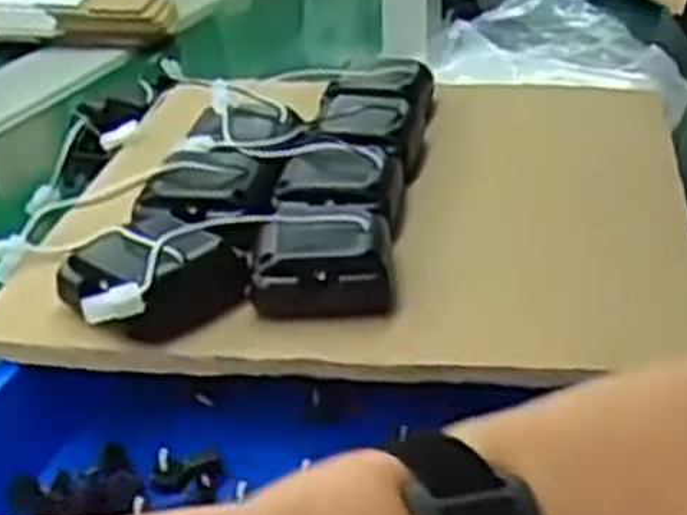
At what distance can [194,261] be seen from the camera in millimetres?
523

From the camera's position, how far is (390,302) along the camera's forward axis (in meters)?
0.52

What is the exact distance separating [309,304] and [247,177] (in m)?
0.11

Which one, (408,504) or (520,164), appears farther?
(520,164)

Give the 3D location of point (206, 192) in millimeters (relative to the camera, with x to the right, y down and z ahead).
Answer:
(-70, -34, 591)

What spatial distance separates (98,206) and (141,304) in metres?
0.11

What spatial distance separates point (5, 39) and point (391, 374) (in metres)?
0.75

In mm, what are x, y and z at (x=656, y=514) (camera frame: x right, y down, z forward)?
(85, 70, 309)

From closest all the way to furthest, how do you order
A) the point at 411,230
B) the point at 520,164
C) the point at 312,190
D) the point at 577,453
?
the point at 577,453 → the point at 312,190 → the point at 520,164 → the point at 411,230

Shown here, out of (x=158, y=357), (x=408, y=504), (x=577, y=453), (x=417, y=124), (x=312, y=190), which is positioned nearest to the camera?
(x=408, y=504)

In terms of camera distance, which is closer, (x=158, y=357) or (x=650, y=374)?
(x=650, y=374)

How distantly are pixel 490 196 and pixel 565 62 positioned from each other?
153 mm

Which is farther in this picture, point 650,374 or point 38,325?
point 38,325

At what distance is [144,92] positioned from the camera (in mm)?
884

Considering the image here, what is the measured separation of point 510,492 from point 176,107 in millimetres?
455

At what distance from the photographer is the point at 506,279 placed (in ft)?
3.13

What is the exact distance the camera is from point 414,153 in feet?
2.15

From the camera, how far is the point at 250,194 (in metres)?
0.59

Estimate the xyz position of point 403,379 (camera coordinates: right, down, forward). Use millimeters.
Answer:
(26, 53, 497)

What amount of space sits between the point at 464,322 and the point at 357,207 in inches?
17.34

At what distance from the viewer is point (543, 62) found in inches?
37.20

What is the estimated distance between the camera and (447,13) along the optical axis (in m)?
1.05

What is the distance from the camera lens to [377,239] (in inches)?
21.36
